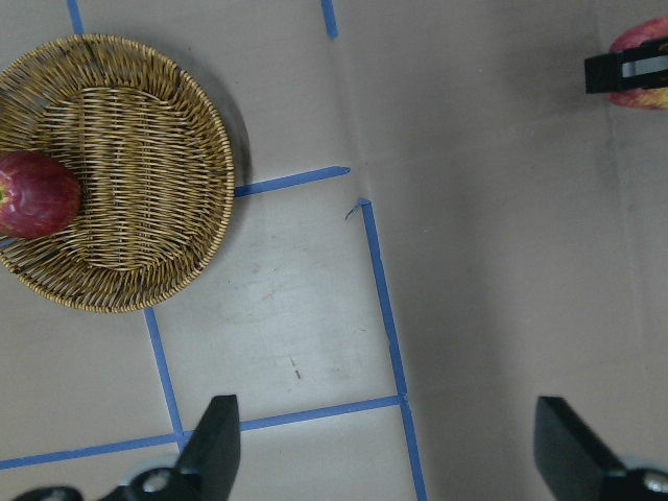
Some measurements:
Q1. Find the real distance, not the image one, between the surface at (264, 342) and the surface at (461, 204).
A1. Approx. 23 cm

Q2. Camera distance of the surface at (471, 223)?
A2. Approx. 46 cm

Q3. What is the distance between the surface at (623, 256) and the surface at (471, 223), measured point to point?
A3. Approx. 15 cm

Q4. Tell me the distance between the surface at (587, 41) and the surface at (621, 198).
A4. Approx. 15 cm

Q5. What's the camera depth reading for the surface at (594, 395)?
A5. Approx. 48 cm

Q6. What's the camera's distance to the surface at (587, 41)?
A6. Approx. 43 cm

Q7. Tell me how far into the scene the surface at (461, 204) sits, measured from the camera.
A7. Approx. 46 cm

